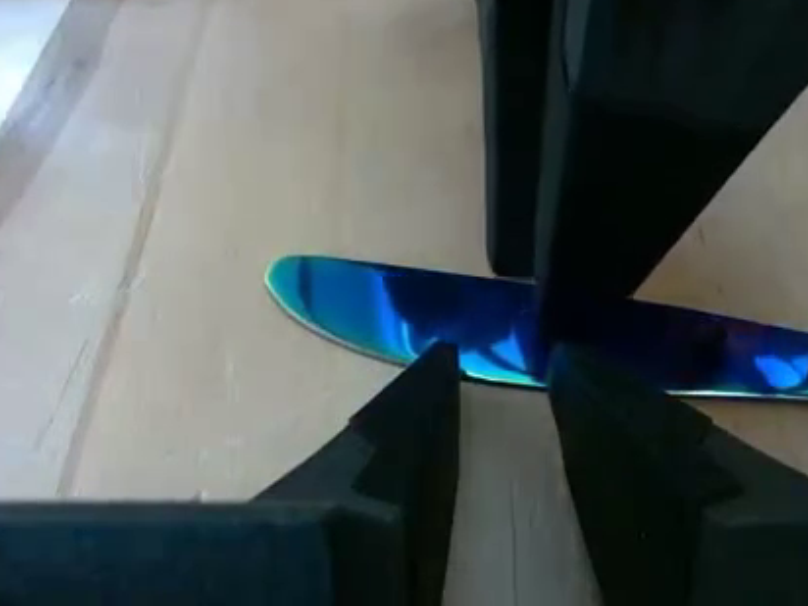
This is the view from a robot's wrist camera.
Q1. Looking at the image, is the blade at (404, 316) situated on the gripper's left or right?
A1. left

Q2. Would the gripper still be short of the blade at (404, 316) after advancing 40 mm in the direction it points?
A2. no

